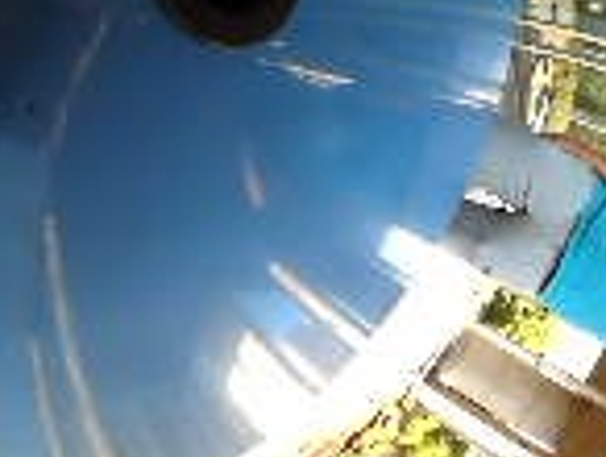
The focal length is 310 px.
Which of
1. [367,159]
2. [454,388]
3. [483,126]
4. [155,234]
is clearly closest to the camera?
[155,234]

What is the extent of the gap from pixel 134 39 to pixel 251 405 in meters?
0.35

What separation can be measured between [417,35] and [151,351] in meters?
0.29

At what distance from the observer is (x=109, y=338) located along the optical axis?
14.9cm

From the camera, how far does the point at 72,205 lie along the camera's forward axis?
105 mm

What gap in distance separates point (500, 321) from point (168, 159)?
706.9 cm

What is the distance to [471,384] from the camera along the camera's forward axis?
18.138 ft

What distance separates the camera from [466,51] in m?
0.28

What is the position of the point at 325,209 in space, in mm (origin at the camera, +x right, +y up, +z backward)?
(17, 13, -229)

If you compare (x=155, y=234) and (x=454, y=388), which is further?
(x=454, y=388)

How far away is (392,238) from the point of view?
0.35 meters

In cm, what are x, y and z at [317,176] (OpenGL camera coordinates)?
(1.0, 3.4, -20.4)

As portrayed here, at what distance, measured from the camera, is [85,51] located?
81 millimetres

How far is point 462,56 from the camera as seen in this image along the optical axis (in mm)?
274

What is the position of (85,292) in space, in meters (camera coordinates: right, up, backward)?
(-0.101, -0.033, -0.127)

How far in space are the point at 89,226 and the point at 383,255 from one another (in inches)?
12.03

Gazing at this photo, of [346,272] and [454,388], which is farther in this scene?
[454,388]

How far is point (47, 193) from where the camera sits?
95 mm

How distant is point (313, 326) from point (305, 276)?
8.8 centimetres

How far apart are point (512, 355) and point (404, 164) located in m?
6.95

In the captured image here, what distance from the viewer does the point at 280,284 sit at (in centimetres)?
23.6

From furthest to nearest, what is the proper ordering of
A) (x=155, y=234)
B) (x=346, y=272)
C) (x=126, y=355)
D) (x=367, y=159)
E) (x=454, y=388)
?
1. (x=454, y=388)
2. (x=346, y=272)
3. (x=367, y=159)
4. (x=126, y=355)
5. (x=155, y=234)

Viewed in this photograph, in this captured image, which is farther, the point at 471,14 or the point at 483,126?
the point at 483,126
